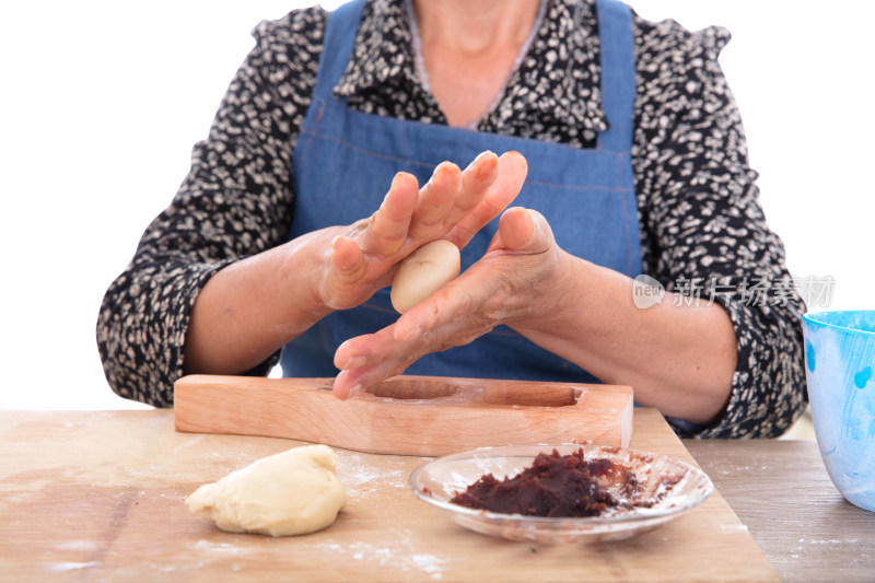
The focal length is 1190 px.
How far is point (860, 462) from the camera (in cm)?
85.9
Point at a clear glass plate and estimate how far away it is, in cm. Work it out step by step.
Position in the image: (561, 529)
Opposite edges: (410, 488), (710, 494)
Size in the image = √((710 - 410)² + (494 - 488)²) = 300 px
True size ≈ 20.0 cm
Distance = focal length × true size / size in the image = 1190 × 20.0 / 300 = 79.3 cm
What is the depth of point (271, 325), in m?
1.098
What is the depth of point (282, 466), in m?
0.825
